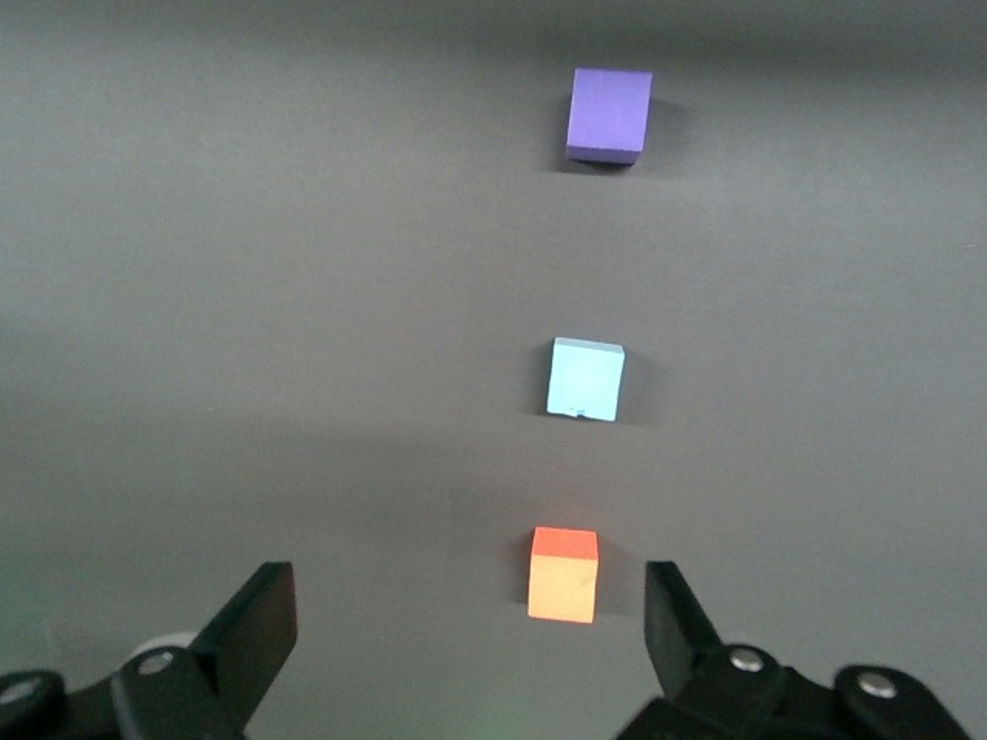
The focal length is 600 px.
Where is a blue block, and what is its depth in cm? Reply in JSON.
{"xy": [583, 384], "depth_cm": 51.8}
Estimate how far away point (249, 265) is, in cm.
59.1
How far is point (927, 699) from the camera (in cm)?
9.3
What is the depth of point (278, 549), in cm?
63.8
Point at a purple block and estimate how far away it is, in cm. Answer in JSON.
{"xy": [608, 114], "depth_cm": 47.9}
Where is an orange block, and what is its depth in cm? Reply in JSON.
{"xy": [563, 554], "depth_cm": 55.2}
